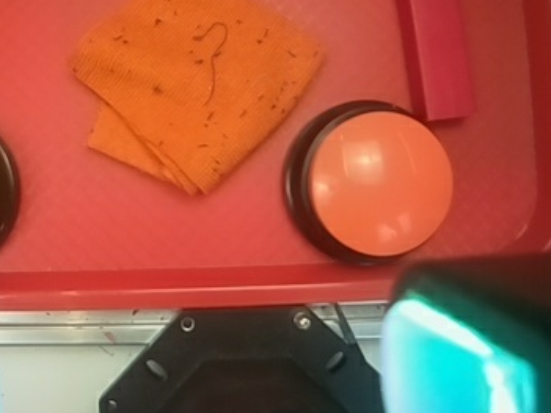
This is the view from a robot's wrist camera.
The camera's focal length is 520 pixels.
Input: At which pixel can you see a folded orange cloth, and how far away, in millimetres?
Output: (195, 71), 282 mm
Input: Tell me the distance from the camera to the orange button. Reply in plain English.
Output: Maybe 271 mm.
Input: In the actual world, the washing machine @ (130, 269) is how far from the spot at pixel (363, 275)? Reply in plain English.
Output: There isn't a washing machine in this view.
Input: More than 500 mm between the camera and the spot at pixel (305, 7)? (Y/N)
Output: N
